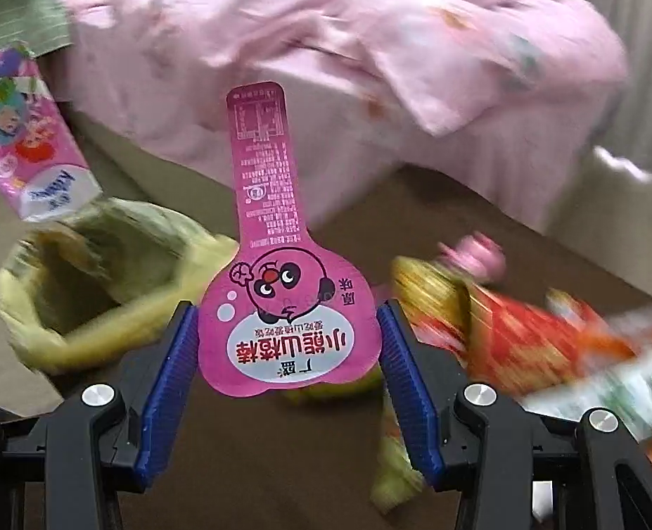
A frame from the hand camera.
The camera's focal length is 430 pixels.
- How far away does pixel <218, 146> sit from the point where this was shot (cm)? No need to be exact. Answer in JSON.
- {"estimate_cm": 83}
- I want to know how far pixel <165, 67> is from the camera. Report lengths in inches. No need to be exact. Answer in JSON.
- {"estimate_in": 27}
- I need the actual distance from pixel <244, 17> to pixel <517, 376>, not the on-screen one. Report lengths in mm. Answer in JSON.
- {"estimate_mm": 665}
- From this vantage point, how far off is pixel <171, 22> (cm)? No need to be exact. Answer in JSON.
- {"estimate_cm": 62}
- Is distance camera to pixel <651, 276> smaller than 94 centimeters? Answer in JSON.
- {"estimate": false}
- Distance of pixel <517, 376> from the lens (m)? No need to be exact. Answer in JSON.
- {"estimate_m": 0.25}
